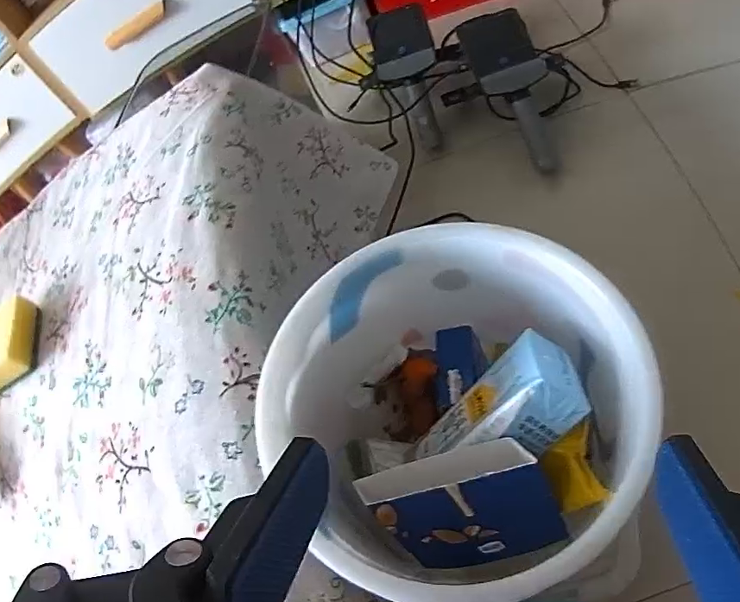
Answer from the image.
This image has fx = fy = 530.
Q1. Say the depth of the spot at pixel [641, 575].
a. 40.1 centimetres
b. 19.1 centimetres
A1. a

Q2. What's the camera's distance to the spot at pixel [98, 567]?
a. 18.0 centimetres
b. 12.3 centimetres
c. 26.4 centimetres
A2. c

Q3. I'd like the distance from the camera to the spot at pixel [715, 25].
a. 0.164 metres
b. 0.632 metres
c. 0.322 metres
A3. b

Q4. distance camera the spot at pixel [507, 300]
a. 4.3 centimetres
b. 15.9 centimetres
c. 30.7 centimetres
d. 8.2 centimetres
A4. c

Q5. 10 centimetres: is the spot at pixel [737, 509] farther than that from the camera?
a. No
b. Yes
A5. a

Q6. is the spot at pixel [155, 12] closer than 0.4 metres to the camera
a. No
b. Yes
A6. a

